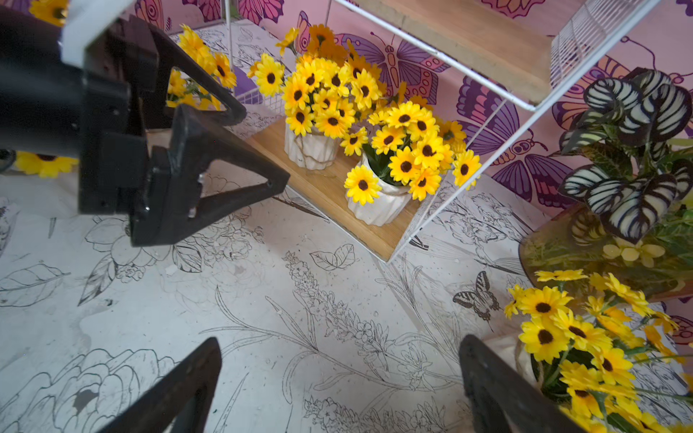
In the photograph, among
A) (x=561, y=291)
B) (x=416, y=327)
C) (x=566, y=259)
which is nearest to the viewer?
(x=561, y=291)

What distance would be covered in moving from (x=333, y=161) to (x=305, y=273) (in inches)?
7.31

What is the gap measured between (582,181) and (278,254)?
1.286 feet

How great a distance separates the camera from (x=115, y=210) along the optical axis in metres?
0.12

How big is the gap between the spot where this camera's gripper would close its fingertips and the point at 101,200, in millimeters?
125

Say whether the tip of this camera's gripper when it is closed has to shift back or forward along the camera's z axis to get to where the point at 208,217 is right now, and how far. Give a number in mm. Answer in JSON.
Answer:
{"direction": "forward", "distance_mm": 42}

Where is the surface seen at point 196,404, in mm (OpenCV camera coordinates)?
(-49, 61, 82)

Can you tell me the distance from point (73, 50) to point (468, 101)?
1.954 feet

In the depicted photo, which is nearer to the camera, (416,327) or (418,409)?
(418,409)

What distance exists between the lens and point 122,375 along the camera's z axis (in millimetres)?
219

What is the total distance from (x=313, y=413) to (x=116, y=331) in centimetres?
20.5

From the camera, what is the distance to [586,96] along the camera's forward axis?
316mm

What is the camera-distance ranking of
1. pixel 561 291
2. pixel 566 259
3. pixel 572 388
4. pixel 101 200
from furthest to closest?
1. pixel 566 259
2. pixel 561 291
3. pixel 572 388
4. pixel 101 200

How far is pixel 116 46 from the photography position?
12.0 centimetres

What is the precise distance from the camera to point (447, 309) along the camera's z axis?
34.5 centimetres

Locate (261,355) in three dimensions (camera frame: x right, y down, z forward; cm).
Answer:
(-8.3, 14.0, 25.5)

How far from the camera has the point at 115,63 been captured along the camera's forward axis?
111 millimetres

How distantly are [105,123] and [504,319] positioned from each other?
468mm

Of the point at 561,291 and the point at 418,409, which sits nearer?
the point at 561,291

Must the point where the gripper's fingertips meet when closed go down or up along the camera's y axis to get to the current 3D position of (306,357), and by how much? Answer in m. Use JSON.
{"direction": "down", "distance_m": 0.097}

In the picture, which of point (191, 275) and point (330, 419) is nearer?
point (330, 419)

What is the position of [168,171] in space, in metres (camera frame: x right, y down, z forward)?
(-0.075, -0.016, 0.106)

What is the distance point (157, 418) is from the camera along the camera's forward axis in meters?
0.06

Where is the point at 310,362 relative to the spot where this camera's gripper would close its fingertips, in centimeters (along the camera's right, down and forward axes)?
(-3.3, 10.1, 16.9)

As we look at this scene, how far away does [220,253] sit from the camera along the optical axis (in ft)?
0.98

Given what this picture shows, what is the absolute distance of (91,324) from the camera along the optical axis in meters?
0.23
